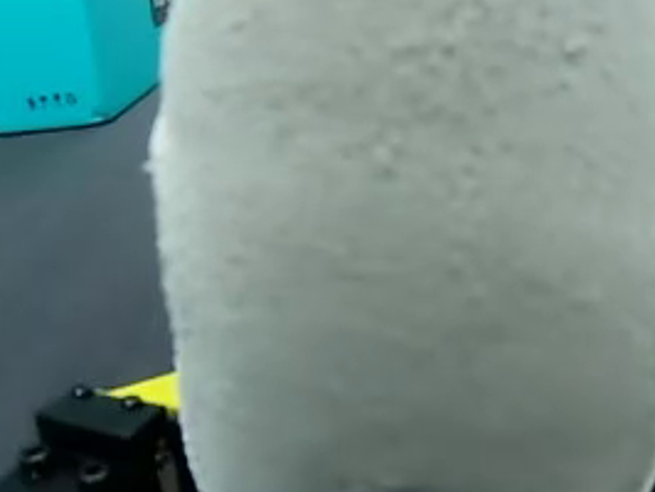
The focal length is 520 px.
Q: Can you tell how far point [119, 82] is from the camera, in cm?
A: 36.3
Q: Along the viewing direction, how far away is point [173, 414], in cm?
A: 8.6
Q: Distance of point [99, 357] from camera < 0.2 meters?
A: yes
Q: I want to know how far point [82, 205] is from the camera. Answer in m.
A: 0.253
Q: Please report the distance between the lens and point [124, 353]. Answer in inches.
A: 6.4
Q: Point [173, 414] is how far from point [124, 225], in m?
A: 0.164
